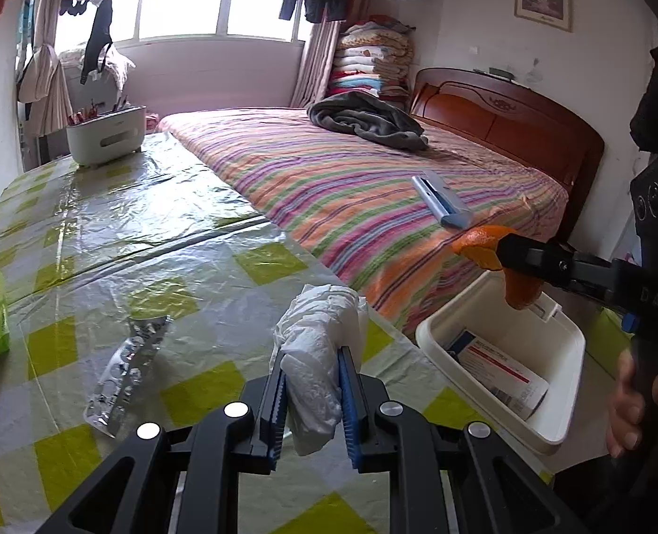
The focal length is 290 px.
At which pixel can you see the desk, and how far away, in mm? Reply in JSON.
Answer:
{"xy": [134, 207], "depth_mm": 339}

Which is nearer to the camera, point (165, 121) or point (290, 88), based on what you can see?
point (165, 121)

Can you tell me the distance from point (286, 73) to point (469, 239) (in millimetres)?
2979

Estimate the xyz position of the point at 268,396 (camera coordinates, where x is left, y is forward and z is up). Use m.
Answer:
(0.019, 0.086, -0.042)

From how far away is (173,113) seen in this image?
1.979 metres

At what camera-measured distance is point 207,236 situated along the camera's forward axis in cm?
30.2

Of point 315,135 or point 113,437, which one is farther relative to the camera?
point 315,135

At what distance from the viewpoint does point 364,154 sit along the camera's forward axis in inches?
26.24

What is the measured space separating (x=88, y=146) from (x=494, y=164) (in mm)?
1592

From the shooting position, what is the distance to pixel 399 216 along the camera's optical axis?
0.394 metres

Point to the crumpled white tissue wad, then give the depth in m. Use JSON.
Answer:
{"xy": [321, 338], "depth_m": 0.114}

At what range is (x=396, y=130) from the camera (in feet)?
2.851

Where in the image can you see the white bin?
(562, 362)

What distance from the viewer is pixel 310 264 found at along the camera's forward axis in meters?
0.288

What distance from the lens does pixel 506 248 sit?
13.6cm

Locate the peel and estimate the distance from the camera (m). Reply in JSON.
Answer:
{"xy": [492, 254], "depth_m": 0.145}

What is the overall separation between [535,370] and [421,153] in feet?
2.547

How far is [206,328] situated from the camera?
0.201 m

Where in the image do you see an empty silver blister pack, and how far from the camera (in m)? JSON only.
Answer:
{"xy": [130, 376], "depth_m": 0.141}

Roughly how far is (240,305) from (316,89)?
2.806 m

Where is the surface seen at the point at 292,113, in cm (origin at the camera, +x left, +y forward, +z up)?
(15.9, 118.9, 71.0)

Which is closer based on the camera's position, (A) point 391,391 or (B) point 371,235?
(A) point 391,391
